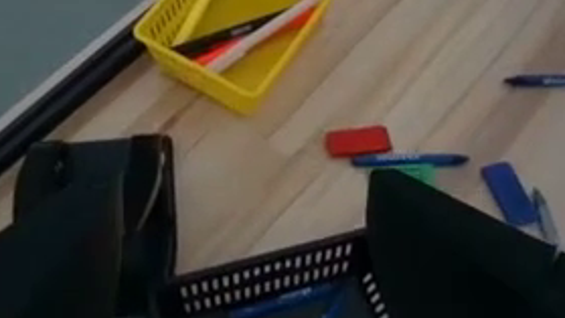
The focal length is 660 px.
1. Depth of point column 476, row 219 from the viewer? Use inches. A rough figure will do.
4 in.
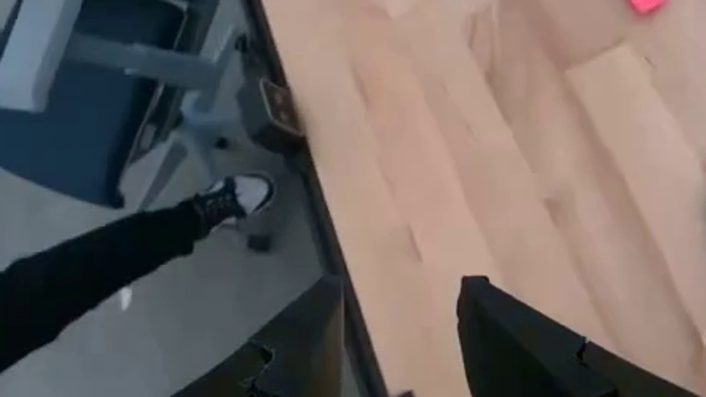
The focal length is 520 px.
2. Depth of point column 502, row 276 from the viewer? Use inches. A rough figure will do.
14 in.
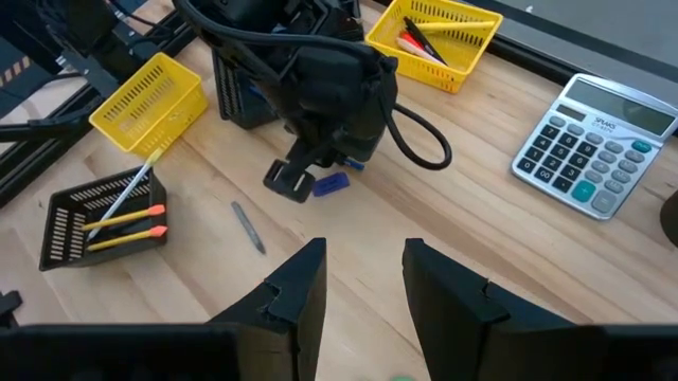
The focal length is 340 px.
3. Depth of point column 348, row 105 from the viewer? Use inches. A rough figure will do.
11 in.
